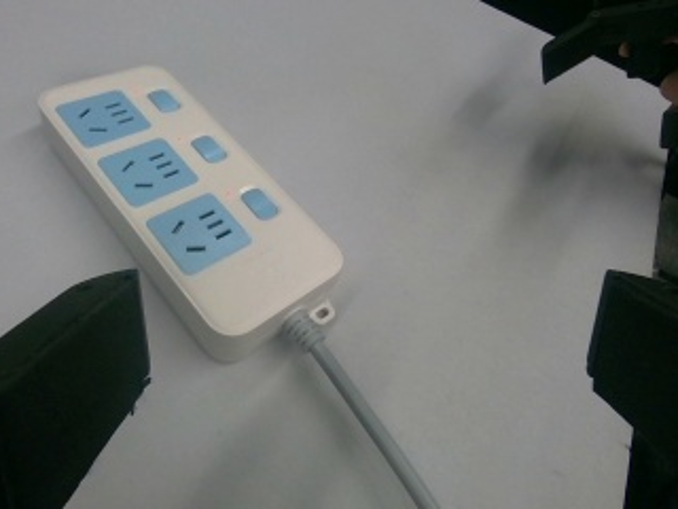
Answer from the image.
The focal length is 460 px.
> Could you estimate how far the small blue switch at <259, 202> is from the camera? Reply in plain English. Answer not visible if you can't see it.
The range from the camera to the small blue switch at <259, 202> is 8.6 in.
